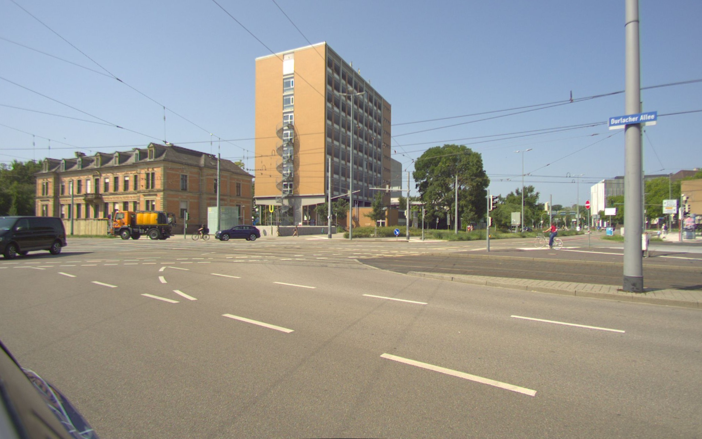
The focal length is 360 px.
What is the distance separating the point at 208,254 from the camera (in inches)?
811

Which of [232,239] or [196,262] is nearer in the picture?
[196,262]

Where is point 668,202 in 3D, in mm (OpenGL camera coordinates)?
(57217, 2705, -64543)

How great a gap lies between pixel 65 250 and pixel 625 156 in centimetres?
2480

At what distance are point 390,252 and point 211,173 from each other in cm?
4855

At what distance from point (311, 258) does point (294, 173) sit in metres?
61.3

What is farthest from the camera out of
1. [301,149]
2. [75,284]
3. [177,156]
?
[301,149]

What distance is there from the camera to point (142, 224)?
39424mm

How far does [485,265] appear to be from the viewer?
1467 cm

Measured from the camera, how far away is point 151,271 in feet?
39.7

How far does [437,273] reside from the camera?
12.3 meters

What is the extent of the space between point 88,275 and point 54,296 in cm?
377

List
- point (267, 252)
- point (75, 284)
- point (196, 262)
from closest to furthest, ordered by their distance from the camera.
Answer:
point (75, 284) < point (196, 262) < point (267, 252)

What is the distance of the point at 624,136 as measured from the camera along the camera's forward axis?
815cm

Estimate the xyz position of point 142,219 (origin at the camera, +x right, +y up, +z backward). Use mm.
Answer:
(-21972, -162, -39424)

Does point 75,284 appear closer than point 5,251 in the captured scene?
Yes

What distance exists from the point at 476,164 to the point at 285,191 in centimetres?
4104

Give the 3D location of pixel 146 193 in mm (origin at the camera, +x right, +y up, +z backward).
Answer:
(-30466, 3649, -55873)

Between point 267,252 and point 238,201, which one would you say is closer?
point 267,252

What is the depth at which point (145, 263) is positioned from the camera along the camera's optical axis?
608 inches

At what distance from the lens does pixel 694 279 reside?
36.1 ft

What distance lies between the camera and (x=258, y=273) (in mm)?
12182

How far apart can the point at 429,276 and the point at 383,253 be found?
10581mm
